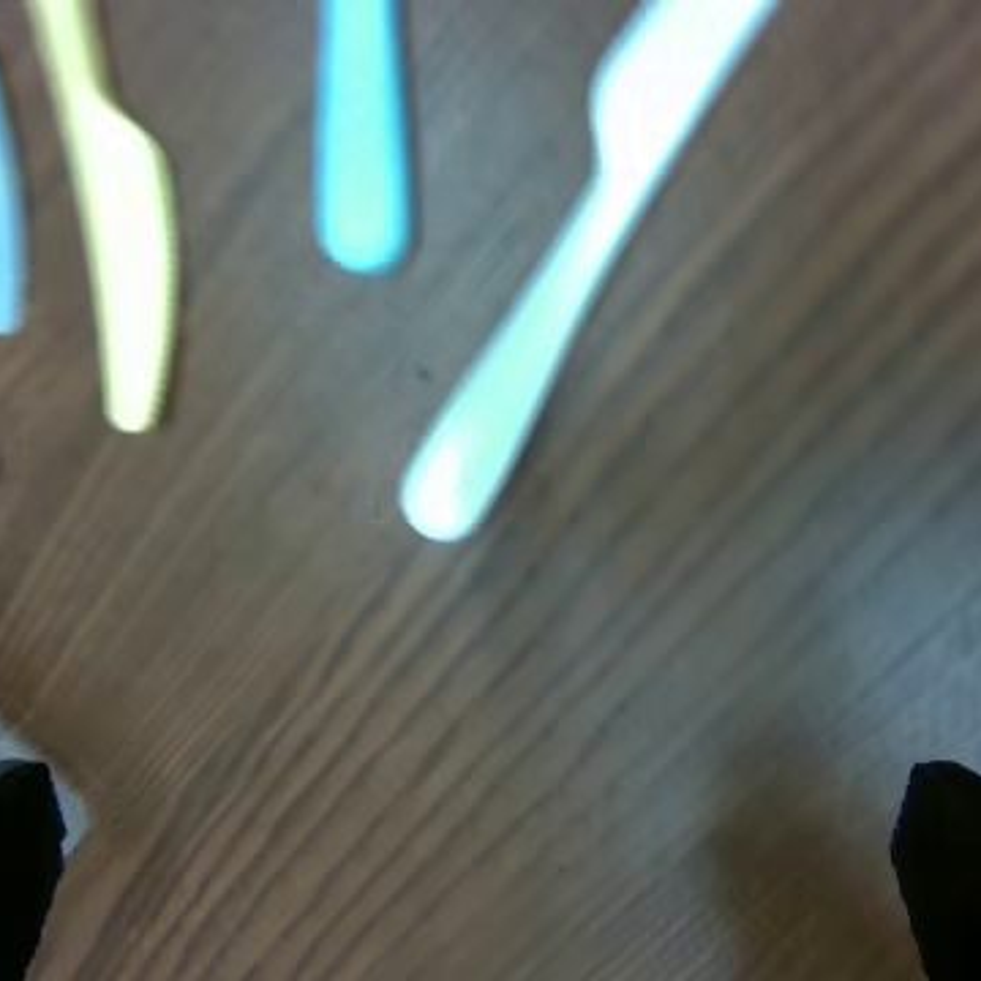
In the left-right direction, the yellow knife near (123, 186) is displaced from the claw by 3 inches to the left.
Relative to where the gripper currently aims, the white knife near (674, 55) lies 2 inches to the right and 3 inches up.
The yellow knife near (123, 186) sits 9 inches from the camera.
